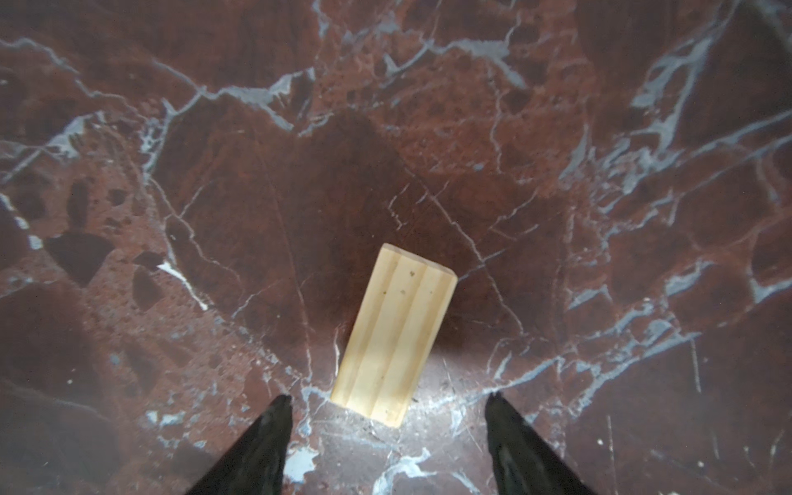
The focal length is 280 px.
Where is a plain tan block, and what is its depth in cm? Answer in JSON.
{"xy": [411, 284], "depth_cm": 10.0}
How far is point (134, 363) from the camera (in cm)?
12.9
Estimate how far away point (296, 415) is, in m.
0.13
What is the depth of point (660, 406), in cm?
11.3
